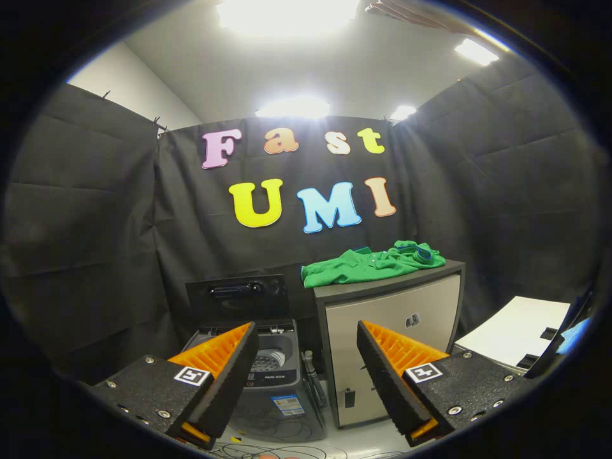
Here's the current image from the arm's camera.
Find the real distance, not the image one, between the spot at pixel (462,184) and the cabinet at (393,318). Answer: 100.0cm
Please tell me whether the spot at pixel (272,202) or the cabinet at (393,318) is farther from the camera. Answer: The spot at pixel (272,202), it's more distant.
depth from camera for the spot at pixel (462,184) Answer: Maybe 88.6cm.
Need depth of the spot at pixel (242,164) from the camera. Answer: 121.6cm.
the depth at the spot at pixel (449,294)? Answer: I'd estimate 35.8cm.
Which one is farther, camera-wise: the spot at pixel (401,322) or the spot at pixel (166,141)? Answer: The more distant is the spot at pixel (166,141).
